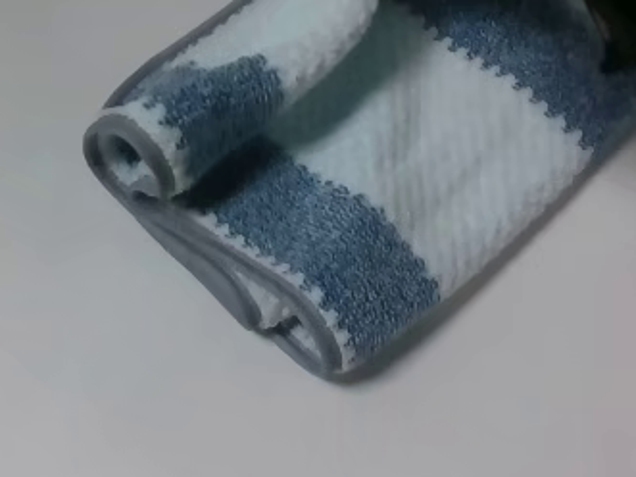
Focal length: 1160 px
Determine whether the thin grey hem at (221,270) is within 10cm of the end-effector fingertips. Nope
